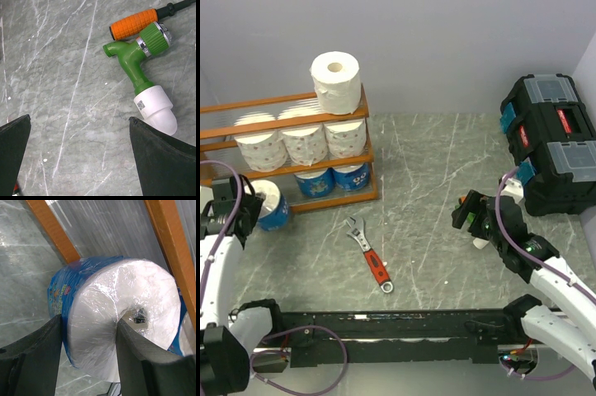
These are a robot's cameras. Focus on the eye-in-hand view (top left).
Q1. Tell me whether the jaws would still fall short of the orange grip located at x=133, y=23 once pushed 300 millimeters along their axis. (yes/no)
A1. No

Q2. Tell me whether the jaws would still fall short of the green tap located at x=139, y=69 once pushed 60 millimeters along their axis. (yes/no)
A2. Yes

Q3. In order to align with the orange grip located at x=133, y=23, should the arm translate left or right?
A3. Right

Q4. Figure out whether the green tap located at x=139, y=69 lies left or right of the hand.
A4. Right

